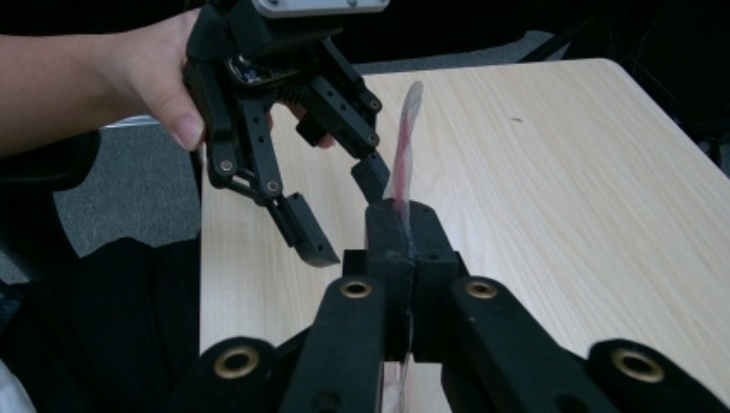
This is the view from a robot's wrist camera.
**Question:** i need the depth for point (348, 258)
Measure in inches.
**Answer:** Close to 4 in.

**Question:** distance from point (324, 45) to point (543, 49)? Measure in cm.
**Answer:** Close to 141 cm.

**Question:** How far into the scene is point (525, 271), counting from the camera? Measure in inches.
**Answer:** It's about 14 in away.

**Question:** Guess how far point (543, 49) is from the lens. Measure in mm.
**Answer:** Roughly 1350 mm.

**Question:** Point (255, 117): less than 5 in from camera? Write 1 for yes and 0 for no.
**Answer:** 0

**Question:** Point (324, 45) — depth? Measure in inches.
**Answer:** It's 8 in away.

